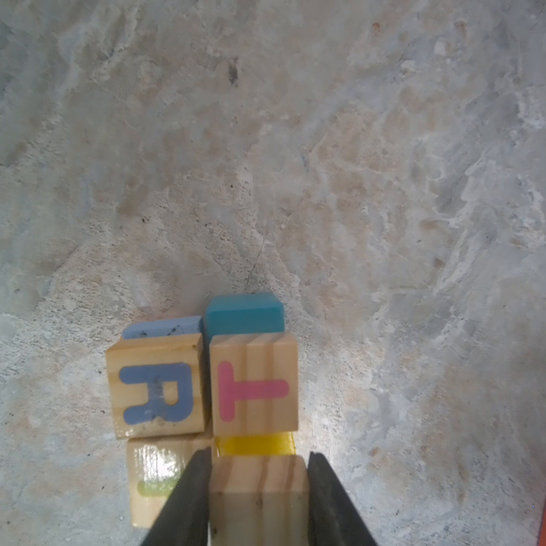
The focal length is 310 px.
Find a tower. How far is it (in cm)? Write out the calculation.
Pixel: (160, 396)
Edges: (114, 430), (298, 417)
Size in the image = sqrt((298 - 114)^2 + (430 - 417)^2) = 184 px
Actual size ≈ 6.2 cm
Distance = focal length * actual size / size in the image = 310 * 6.2 / 184 = 10.4 cm
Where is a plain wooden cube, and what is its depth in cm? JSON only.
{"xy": [258, 501], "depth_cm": 7.8}
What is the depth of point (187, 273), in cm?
14.1
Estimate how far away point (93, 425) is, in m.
0.147
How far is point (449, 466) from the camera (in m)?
0.161
